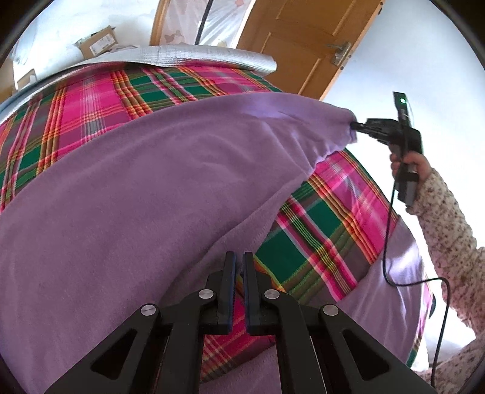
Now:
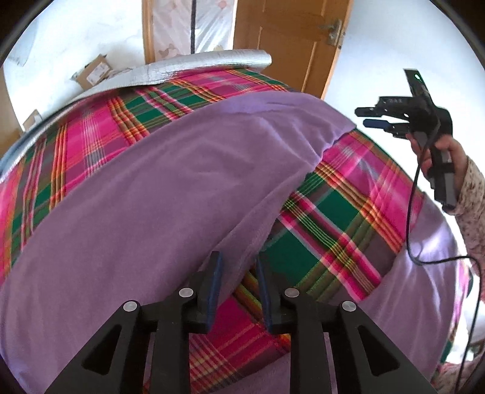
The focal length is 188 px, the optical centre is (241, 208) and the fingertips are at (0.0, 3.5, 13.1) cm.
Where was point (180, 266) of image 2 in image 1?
[185, 255]
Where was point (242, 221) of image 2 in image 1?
[249, 217]
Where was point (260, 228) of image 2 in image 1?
[264, 226]
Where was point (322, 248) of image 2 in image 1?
[309, 249]
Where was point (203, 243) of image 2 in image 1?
[209, 233]
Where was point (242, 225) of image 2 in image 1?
[248, 220]
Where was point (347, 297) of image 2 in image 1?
[329, 296]
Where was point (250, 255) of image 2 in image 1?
[253, 249]
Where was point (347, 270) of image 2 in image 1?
[329, 272]
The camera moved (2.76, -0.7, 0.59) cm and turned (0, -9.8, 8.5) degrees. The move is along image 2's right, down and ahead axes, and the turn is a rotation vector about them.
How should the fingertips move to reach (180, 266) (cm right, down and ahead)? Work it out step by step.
Same point in image 1: (185, 255)
Lens distortion: small
With the camera's turn undone = (185, 255) rotated by (0, 9.8, -8.5) degrees = (226, 259)
Disparity in x = 226 - 180 = 46 px
Pixels from centre = 226 - 241 = -15 px
Depth = (focal length · move right - pixels from centre · move ahead) / disparity = (188 · 2.76 - (-15) · 0.59) / 46 = (518.88 - (-8.85)) / 46 = 527.73 / 46 = 11.5 cm
Right of the camera ≈ -4.0 cm
Down from the camera ≈ 3.8 cm
From the fingertips = (right, down, depth) - fingertips = (-4.0, 3.8, 11.5) - (0.0, 3.5, 13.1) = (-4.0, 0.3, -1.6) cm
Between the fingers? maybe
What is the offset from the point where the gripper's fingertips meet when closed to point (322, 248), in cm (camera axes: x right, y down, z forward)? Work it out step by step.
Same point in image 1: (309, 249)
Lens distortion: small
With the camera's turn undone = (309, 249) rotated by (0, 9.8, -8.5) degrees = (354, 239)
Disparity in x = 354 - 322 = 32 px
Pixels from centre = 354 - 241 = 113 px
Depth = (focal length · move right - pixels from centre · move ahead) / disparity = (188 · 2.76 - 113 · 0.59) / 32 = (518.88 - 66.67) / 32 = 452.21 / 32 = 14.1 cm
Right of the camera ≈ 6.6 cm
Down from the camera ≈ 3.3 cm
From the fingertips = (right, down, depth) - fingertips = (6.6, 3.3, 14.1) - (0.0, 3.5, 13.1) = (6.6, -0.2, 1.0) cm
Between the fingers? no
